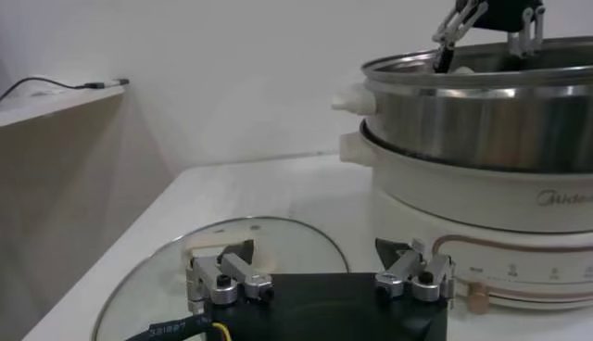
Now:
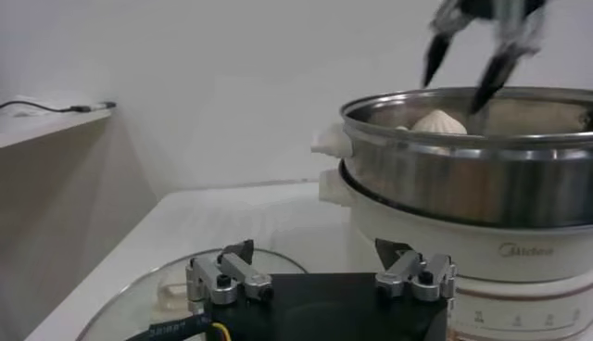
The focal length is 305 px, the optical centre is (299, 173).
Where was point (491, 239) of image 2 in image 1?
[527, 187]
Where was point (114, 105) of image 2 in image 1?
[127, 81]
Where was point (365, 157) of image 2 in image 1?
[390, 111]
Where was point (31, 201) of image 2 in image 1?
[54, 181]
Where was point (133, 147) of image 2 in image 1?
[148, 124]
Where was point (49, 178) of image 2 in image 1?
[69, 158]
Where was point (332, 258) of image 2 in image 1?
[352, 224]
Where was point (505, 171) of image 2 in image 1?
[543, 110]
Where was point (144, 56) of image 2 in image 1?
[154, 29]
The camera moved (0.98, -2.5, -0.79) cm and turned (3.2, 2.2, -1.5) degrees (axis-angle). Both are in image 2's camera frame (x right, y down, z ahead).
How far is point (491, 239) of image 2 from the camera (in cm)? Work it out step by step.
Match in image 1: (527, 187)
Lens distortion: small
Corrected for the turn = (527, 187) rotated by (-3.2, -2.2, 1.5) degrees = (510, 209)
Disparity in y = 209 − 239 = -30 px
Pixels from centre = 209 − 173 = 36 px
Depth = (focal length × move down − pixels from centre × move ahead) / disparity = (305 × (-2.5) − 36 × (-0.79)) / (-30) = (-762.5 − (-28.44)) / (-30) = -734.06 / (-30) = 24.5 cm
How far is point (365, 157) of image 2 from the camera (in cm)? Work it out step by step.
Match in image 1: (390, 111)
Lens distortion: small
Corrected for the turn = (390, 111) rotated by (-3.2, -2.2, 1.5) degrees = (378, 131)
Disparity in y = 131 − 157 = -26 px
Pixels from centre = 131 − 173 = -42 px
Depth = (focal length × move down − pixels from centre × move ahead) / disparity = (305 × (-2.5) − (-42) × (-0.79)) / (-26) = (-762.5 − 33.18) / (-26) = -795.68 / (-26) = 30.6 cm
